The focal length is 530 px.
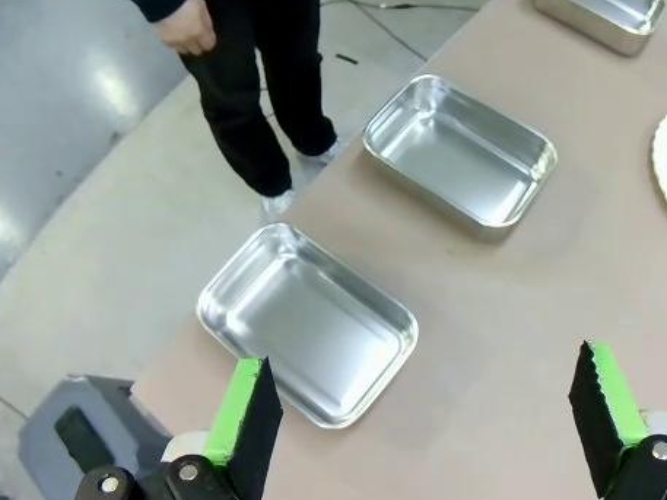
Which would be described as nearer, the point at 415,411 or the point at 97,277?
the point at 415,411

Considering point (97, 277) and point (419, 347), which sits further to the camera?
point (97, 277)

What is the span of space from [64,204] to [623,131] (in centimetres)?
177.0

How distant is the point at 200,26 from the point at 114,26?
1.63m

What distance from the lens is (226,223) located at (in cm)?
163.3

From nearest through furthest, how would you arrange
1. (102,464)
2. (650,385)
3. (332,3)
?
(650,385)
(102,464)
(332,3)

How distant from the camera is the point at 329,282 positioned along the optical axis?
533 mm

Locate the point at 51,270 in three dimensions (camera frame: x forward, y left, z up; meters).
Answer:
(1.646, 0.968, -0.078)

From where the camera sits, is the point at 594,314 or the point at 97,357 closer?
the point at 594,314

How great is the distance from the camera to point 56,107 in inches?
76.23

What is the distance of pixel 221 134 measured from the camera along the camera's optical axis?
4.222 feet

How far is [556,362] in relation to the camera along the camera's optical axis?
480 mm

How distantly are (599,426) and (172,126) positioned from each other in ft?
6.16

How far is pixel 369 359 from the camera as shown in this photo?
0.50 metres

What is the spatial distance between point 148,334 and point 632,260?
136.8cm

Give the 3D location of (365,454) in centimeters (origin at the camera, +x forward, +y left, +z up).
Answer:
(46.9, -2.7, -19.0)

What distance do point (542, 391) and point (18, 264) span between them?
5.880ft

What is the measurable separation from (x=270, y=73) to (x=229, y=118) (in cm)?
15.8

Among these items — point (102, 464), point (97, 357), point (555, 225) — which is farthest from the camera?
point (97, 357)

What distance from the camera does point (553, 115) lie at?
59.0cm

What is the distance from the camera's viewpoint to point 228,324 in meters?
0.52

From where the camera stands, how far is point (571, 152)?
0.57 metres

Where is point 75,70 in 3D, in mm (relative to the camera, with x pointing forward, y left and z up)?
(2005, 1125, 748)
